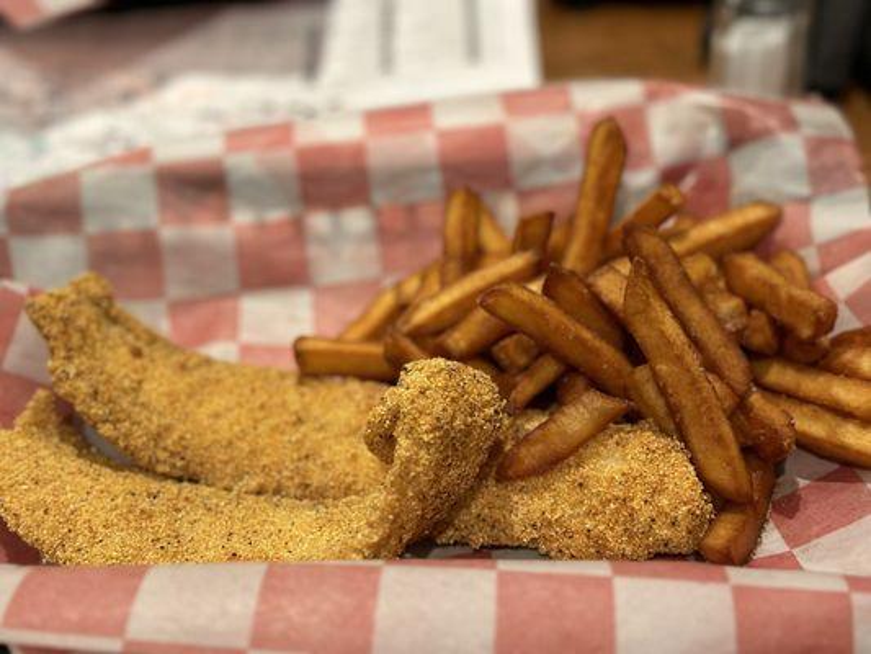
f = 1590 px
What's the span of the fried food at pixel (x=329, y=461) along its longest direction? Roughly is fine. I make the fried food at pixel (x=329, y=461) about 19 cm.
What's the span of the golden brown french fry at pixel (x=685, y=388) along its longest direction? Roughly is fine. I make the golden brown french fry at pixel (x=685, y=388) about 7 cm.
Depth reading at the golden brown french fry at pixel (x=685, y=388)? Roughly is fine. The camera is 40 cm from the golden brown french fry at pixel (x=685, y=388).
Is the fried food at pixel (x=329, y=461)'s width under 2.4 cm? Reply YES or NO. NO.
